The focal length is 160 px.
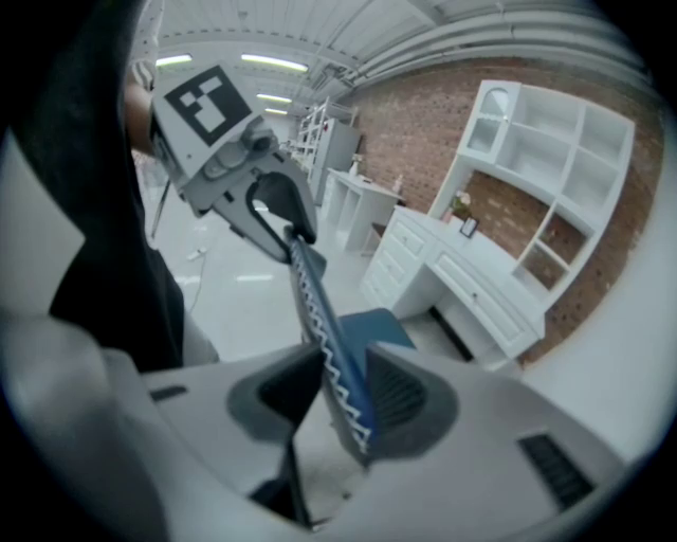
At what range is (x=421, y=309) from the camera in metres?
1.291

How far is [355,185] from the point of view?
152.0 centimetres

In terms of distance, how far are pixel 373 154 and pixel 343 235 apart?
143.9cm

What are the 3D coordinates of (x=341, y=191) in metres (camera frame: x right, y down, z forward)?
(-0.030, -1.056, 2.090)

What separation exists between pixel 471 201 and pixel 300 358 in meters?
1.555

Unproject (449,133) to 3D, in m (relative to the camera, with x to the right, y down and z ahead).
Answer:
(1.008, -1.267, 1.076)

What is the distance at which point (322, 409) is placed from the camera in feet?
1.993

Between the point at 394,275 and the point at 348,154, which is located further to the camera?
the point at 348,154

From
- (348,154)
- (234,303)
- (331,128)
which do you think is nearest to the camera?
(234,303)

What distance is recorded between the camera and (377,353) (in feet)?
0.317

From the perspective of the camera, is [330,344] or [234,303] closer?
[330,344]

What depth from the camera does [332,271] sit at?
1.469 meters

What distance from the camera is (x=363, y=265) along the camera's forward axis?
1692 mm

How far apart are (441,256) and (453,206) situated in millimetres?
708

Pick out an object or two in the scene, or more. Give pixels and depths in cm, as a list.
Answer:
- backrest [315,302]: 12.2 cm
- desk [465,277]: 60.0 cm

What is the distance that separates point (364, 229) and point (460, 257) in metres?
1.198

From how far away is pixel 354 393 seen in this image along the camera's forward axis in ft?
0.294

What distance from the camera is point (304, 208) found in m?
0.176
